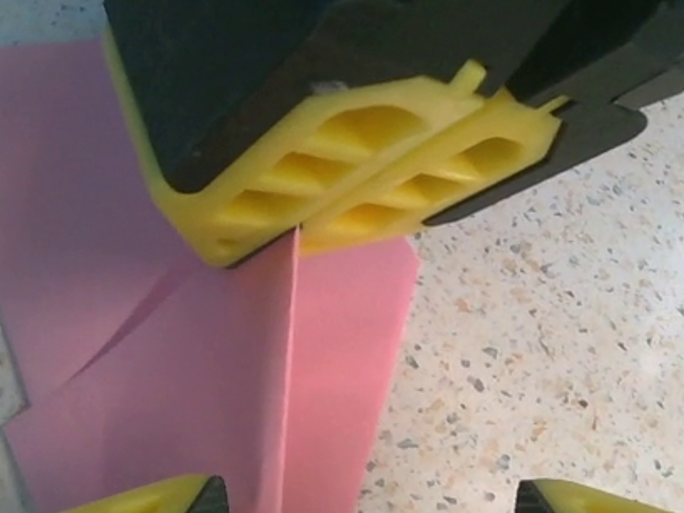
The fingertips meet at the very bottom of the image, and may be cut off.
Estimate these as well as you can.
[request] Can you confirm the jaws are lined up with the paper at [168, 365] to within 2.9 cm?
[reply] No.
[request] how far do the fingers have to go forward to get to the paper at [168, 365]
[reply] Around 4.6 cm.
